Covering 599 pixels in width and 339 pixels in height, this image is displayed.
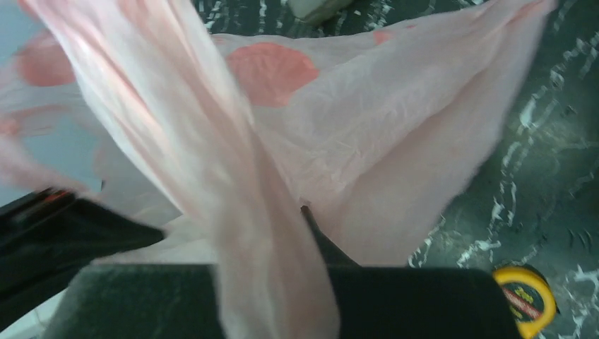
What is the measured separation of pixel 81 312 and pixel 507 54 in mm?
370

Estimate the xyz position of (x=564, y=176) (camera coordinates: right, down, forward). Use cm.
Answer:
(25.0, 0.4, 28.6)

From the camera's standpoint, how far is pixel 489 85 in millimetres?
299

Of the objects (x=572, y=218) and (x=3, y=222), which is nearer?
(x=3, y=222)

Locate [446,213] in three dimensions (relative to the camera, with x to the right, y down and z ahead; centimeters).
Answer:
(16.5, 4.6, 34.4)

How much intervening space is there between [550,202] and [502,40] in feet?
0.53

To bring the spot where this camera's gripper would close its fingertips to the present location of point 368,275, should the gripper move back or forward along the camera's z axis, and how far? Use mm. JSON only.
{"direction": "back", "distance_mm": 115}

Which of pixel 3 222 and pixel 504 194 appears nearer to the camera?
pixel 3 222

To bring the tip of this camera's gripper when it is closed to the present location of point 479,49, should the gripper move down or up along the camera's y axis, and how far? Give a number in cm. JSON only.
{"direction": "up", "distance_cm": 13.4}

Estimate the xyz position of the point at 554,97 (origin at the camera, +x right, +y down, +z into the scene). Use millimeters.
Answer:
(241, -72, 286)

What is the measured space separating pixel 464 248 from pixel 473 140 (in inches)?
4.68

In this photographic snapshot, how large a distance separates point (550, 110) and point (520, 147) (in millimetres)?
42

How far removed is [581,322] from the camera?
285 millimetres

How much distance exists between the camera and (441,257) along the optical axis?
1.143 feet

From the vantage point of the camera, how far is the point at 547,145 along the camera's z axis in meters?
0.29

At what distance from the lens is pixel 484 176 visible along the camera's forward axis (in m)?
0.32

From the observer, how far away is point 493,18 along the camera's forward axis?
286mm

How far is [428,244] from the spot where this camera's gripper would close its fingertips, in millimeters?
267

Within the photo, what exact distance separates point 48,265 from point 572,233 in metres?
0.44

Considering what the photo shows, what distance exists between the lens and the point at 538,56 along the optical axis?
291mm

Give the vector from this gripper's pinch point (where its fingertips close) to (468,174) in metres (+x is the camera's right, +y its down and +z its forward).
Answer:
(0.188, -0.016, 0.175)

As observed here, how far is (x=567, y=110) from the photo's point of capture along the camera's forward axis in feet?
0.93

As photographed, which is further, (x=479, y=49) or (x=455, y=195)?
(x=455, y=195)

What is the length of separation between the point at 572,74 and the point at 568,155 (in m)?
0.07

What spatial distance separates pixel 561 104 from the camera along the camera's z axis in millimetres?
284
